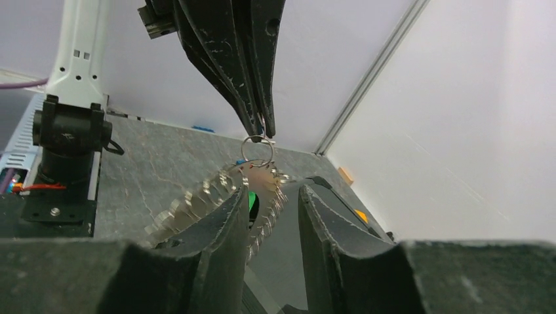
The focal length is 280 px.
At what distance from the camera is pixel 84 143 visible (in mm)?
386

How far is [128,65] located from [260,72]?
644 millimetres

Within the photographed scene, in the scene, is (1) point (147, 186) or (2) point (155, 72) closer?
(1) point (147, 186)

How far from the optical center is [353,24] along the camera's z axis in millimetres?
814

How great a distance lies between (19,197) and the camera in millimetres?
392

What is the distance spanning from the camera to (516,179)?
60.4 cm

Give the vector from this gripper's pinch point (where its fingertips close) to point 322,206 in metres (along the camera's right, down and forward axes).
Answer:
(0.019, 0.002, -0.039)

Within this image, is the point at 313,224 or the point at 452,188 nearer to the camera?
the point at 313,224

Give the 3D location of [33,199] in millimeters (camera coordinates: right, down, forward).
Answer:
(-343, 58, 396)

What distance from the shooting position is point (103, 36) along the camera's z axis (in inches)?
14.58

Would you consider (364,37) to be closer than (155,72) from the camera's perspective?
No

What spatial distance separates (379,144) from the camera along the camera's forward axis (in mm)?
895

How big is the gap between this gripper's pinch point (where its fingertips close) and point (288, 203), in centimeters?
35.9

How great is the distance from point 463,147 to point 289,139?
527 millimetres

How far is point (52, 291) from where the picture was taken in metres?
0.030

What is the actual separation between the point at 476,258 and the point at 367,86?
99.9 centimetres

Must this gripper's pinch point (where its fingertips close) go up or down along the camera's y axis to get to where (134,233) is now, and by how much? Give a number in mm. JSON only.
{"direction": "down", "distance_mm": 101}

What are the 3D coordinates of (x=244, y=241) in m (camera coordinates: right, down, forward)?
(-0.014, 0.036, 0.122)

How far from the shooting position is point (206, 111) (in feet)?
2.706

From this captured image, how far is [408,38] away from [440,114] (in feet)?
0.903

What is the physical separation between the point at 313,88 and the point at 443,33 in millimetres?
390

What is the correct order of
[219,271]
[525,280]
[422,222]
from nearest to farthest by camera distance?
[525,280] → [219,271] → [422,222]

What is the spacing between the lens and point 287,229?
44.8cm

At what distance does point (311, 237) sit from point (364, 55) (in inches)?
36.21

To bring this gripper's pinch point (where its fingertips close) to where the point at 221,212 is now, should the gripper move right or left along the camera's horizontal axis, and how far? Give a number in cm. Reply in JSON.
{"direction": "left", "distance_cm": 1.8}

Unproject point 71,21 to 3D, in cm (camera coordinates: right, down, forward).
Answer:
(-25.1, -16.7, 34.3)

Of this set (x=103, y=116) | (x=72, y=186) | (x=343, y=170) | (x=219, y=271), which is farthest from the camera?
(x=343, y=170)
